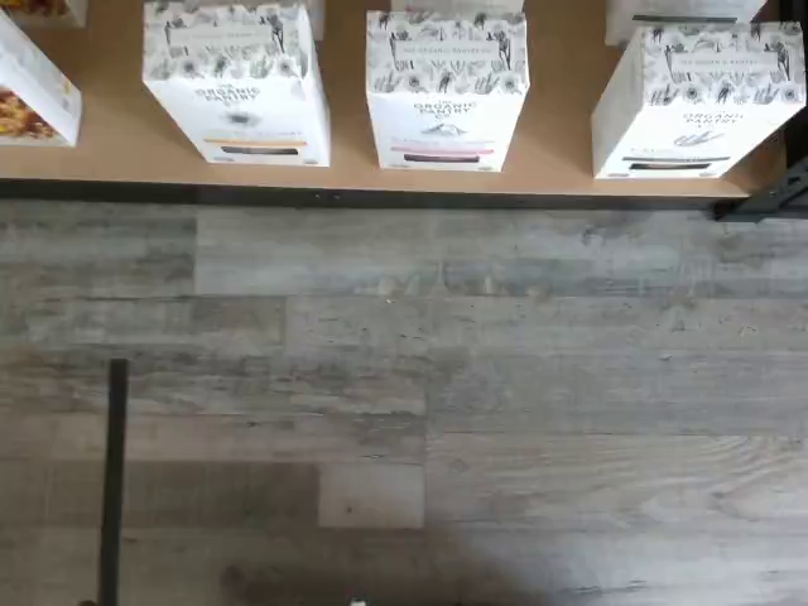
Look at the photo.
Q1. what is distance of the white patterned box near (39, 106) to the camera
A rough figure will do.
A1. Around 68 centimetres.

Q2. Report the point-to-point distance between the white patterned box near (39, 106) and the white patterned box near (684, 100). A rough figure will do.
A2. 55 centimetres or so.

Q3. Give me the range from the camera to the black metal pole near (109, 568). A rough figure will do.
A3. It's about 77 centimetres away.

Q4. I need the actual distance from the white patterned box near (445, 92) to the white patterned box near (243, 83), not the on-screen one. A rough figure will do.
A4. Best guess: 15 centimetres.

